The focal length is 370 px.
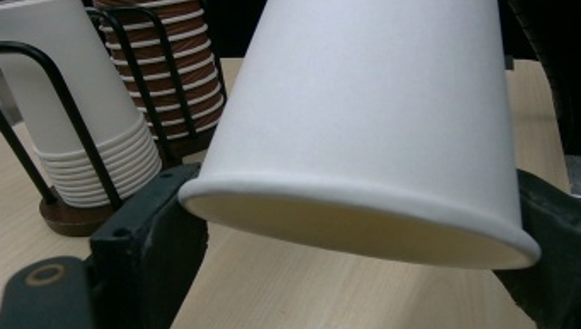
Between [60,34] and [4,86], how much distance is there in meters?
1.583

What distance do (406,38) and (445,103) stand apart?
13 millimetres

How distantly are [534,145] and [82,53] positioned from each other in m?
0.317

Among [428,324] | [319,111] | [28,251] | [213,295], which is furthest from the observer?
[28,251]

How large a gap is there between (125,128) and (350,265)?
17.8 cm

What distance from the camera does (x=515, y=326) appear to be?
0.157 meters

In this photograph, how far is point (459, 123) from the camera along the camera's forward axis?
58 millimetres

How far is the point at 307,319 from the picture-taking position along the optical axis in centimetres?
17.9

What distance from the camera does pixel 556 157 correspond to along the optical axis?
0.814 ft

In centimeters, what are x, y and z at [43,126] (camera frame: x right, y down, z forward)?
(-15.7, -2.4, 24.3)

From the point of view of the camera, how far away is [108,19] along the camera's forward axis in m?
0.256

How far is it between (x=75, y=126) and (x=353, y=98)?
0.220 meters

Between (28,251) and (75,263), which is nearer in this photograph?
(75,263)

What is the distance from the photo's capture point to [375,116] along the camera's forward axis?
2.17 inches

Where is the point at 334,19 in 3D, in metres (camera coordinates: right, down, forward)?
(0.008, -0.025, 0.064)

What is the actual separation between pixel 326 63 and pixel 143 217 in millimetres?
44

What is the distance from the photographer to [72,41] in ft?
0.756

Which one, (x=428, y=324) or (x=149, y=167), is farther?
(x=149, y=167)

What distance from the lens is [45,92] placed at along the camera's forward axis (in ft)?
0.757

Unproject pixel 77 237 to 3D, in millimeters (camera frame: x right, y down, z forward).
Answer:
(-147, 51, 265)

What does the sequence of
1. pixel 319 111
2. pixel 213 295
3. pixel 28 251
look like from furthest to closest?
pixel 28 251
pixel 213 295
pixel 319 111

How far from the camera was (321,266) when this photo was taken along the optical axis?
206mm
